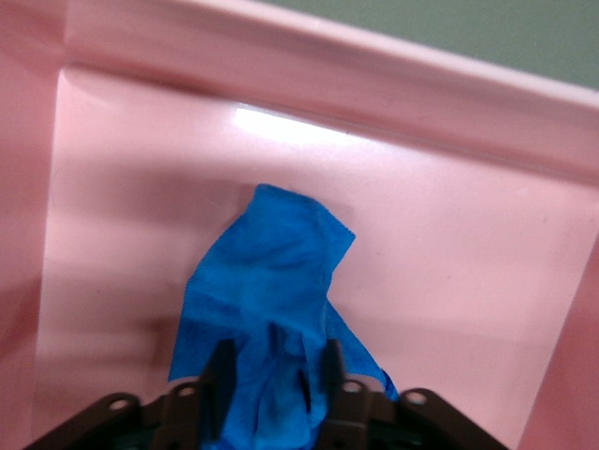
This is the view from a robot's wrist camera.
Q: in the gripper's frame, how should the end effector translate to align with the pink bin at (x=148, y=112)?
Answer:
6.4 cm left; 11.3 cm up
